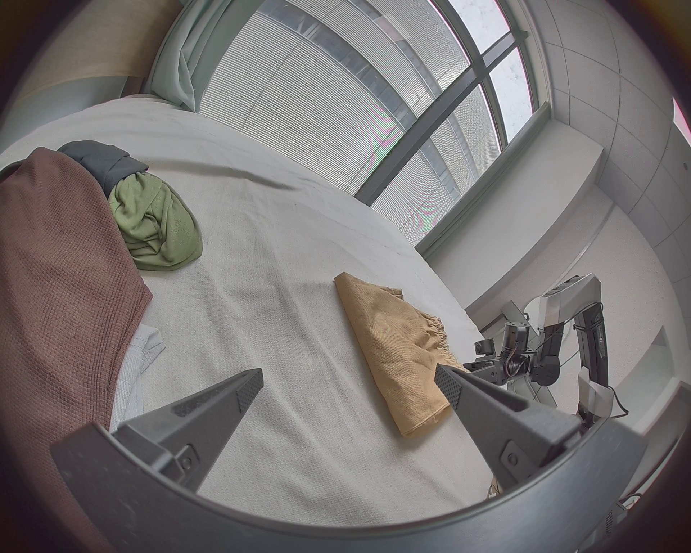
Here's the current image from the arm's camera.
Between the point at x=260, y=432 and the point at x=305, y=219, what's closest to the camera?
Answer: The point at x=260, y=432.
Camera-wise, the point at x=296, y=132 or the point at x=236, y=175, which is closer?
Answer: The point at x=236, y=175.
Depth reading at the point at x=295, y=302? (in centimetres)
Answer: ~23.3 centimetres.
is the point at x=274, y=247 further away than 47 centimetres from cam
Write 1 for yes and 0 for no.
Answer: 0
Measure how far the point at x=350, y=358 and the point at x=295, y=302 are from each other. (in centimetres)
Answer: ~10.0 centimetres.
